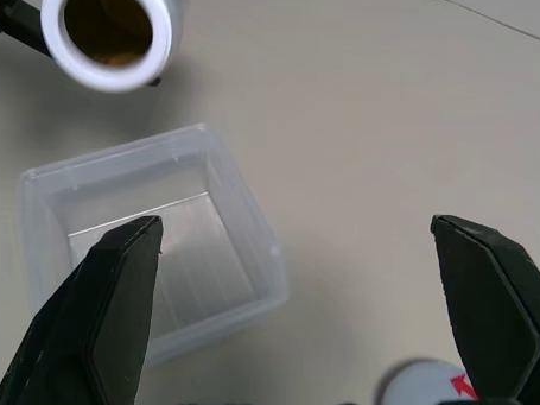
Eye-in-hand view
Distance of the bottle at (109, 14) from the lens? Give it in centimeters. roughly 19.6 cm
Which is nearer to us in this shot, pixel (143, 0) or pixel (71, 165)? pixel (143, 0)
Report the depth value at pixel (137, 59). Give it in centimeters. roughly 18.6 cm
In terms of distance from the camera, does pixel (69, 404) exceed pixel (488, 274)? no
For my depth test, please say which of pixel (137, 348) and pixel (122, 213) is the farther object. pixel (122, 213)
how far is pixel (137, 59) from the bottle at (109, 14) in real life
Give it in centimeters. roughly 2.8 cm
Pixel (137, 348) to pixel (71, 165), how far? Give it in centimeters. roughly 17.8 cm
